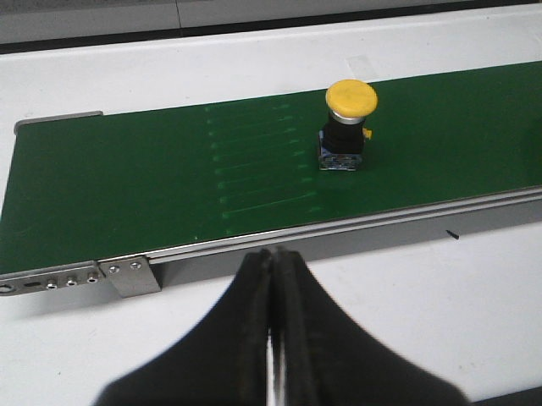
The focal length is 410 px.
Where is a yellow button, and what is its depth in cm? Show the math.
Location: (351, 97)
Edges: (326, 98), (377, 98)
Apparent size = 377 - 326 = 51 px
Real size ≈ 3.6 cm
Distance from the camera = focal length × real size / apparent size = 410 × 3.6 / 51 = 28.9 cm
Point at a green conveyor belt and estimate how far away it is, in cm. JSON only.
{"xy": [104, 186], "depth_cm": 34.5}
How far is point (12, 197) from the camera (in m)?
0.34
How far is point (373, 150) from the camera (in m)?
0.37
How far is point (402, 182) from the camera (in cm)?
35.3
